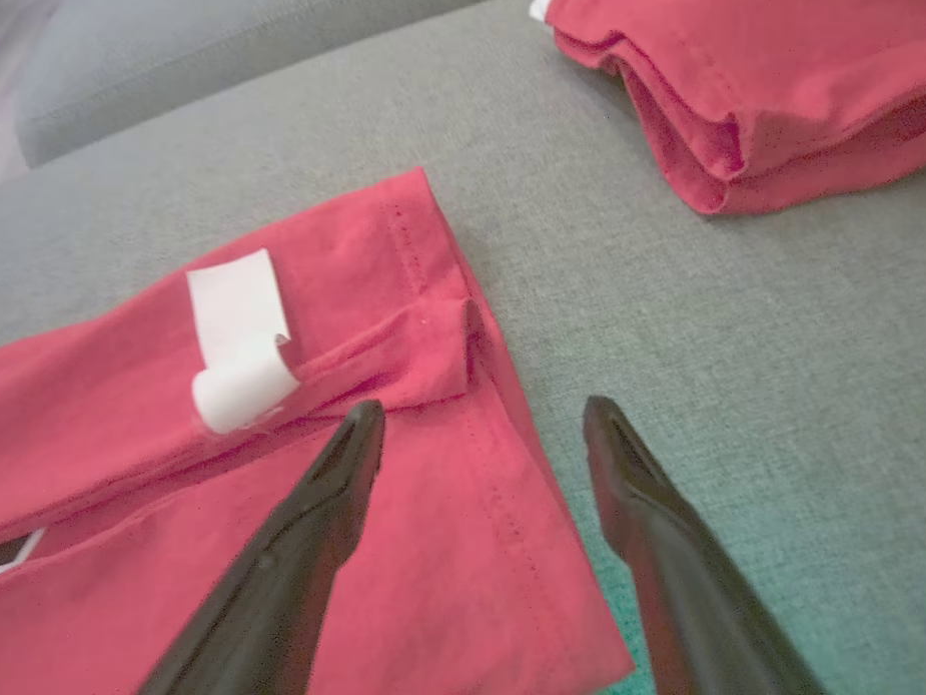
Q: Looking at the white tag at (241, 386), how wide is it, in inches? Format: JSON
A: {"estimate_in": 1.1}
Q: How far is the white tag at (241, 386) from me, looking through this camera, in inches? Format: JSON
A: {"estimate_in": 5.0}
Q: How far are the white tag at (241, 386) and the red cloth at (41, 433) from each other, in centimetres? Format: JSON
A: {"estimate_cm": 7.6}
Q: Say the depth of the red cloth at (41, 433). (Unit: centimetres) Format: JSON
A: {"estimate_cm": 14.7}
